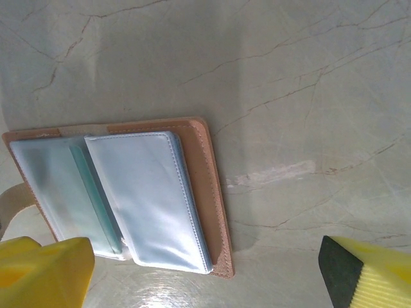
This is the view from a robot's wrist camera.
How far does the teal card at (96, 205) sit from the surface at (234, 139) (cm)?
10.3
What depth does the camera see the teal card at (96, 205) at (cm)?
16.4
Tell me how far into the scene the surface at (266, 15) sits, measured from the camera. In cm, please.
9.5
